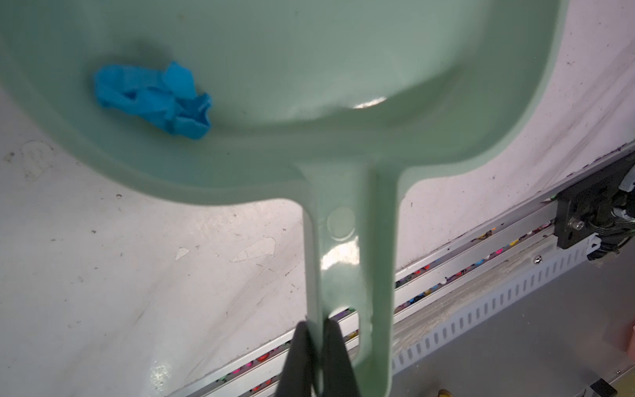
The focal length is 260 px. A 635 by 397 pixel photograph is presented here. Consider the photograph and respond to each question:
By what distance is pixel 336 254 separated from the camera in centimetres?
8.4

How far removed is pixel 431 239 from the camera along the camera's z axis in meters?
0.228

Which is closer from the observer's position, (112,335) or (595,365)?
(112,335)

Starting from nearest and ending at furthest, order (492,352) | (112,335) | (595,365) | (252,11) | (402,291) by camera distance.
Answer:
1. (252,11)
2. (112,335)
3. (402,291)
4. (492,352)
5. (595,365)

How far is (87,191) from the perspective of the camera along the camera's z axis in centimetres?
13.6

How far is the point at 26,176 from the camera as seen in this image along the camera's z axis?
0.414 ft

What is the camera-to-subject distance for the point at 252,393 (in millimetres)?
242

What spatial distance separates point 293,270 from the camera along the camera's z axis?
19.6 cm

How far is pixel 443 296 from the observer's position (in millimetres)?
271

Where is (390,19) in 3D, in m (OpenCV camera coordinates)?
(0.027, -0.061, 0.093)

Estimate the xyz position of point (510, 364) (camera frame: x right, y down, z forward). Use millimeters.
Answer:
(269, 215, 374)

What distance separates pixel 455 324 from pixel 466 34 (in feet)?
0.938

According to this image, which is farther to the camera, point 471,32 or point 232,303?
point 232,303

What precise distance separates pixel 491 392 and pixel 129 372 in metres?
0.456

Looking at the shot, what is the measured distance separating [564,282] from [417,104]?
0.378 m

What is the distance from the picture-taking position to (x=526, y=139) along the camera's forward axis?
0.711ft

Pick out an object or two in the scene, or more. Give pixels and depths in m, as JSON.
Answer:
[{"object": "mint-green dustpan", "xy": [316, 37], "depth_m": 0.089}]

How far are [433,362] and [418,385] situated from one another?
0.109 ft
